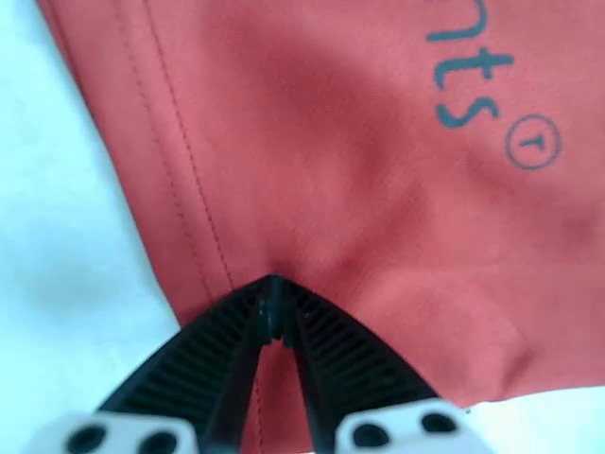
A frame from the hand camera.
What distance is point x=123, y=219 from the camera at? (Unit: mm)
~121 mm
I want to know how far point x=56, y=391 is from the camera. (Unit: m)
~0.140 m
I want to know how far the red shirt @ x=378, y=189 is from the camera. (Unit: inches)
~5.1 in
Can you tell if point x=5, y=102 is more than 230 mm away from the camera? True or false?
False
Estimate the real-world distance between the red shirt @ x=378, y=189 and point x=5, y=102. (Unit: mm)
~104 mm
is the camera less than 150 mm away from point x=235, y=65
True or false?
True
